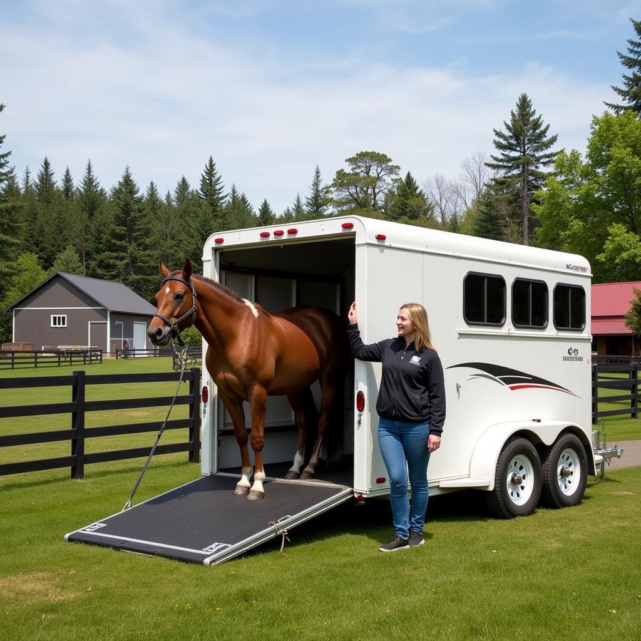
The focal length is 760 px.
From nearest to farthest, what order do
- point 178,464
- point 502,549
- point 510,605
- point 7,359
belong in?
1. point 510,605
2. point 502,549
3. point 178,464
4. point 7,359

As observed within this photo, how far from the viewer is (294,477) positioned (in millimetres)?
8031

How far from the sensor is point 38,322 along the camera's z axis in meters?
58.2

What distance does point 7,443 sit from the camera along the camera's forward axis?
351 inches

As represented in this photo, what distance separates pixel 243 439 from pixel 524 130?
61.8 m

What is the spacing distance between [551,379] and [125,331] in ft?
168

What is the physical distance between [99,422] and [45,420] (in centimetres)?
164

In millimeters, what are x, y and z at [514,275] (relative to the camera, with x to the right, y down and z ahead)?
(2135, -493, 8352)

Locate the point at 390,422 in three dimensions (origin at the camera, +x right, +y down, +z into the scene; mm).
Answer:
(611, 882, 6570)

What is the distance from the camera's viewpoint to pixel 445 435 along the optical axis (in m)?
7.45

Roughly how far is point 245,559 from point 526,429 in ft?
11.3

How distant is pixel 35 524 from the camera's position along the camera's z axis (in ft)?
24.4

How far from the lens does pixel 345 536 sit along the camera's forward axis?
7.09 metres

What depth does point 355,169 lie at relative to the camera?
63.6 metres

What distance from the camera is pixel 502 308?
27.0 ft

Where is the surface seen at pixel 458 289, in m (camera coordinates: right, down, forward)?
(1.41, -0.32, 7.73)

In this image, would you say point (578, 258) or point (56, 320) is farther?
point (56, 320)

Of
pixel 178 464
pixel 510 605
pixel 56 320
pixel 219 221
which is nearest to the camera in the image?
pixel 510 605

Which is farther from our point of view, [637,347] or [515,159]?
[515,159]

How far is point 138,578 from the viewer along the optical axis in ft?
18.5

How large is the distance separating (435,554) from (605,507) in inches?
122

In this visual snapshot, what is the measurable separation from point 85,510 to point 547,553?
15.6ft

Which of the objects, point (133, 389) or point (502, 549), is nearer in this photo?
point (502, 549)
